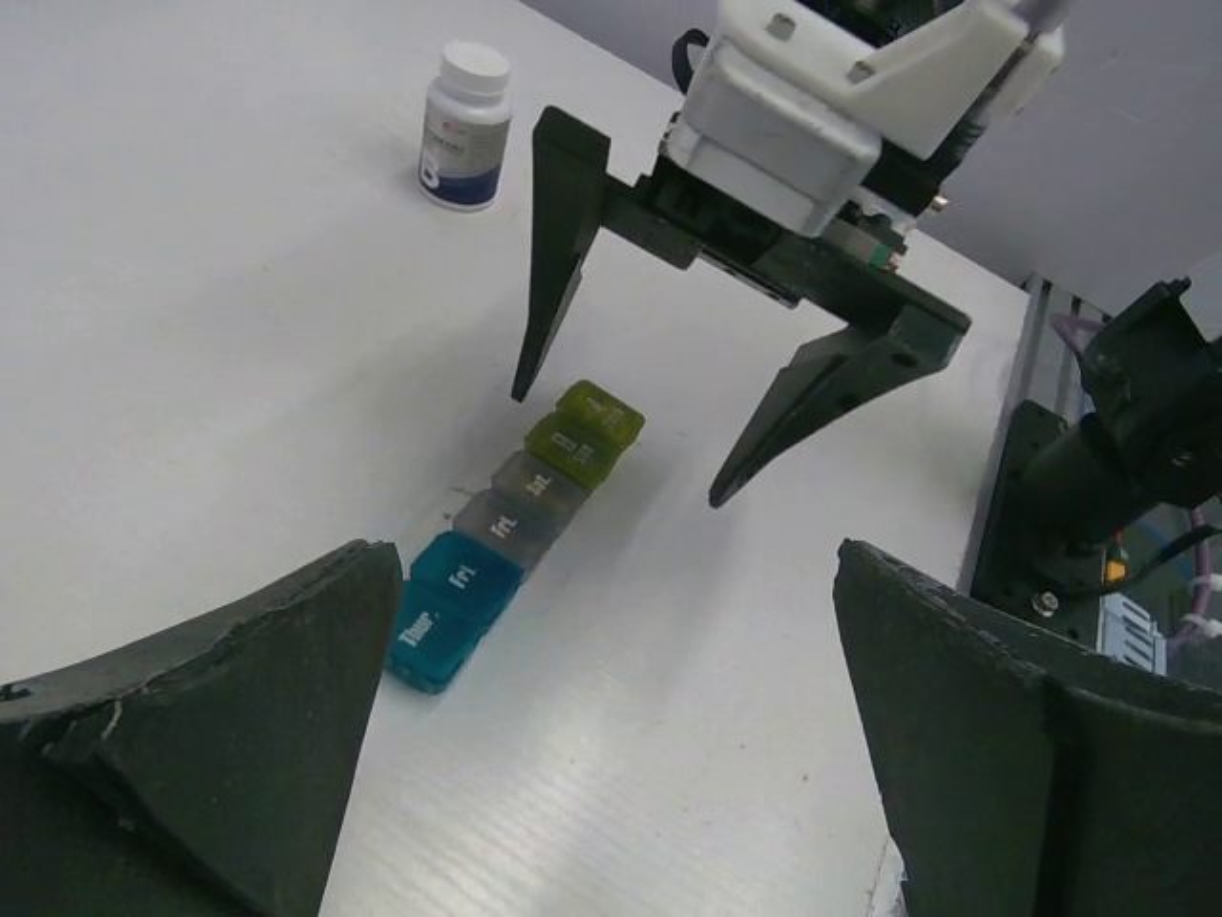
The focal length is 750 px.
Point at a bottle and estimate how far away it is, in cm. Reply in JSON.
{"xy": [463, 128], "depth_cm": 43.4}
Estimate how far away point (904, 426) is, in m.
0.47
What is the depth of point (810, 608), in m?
0.37
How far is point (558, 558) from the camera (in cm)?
34.2
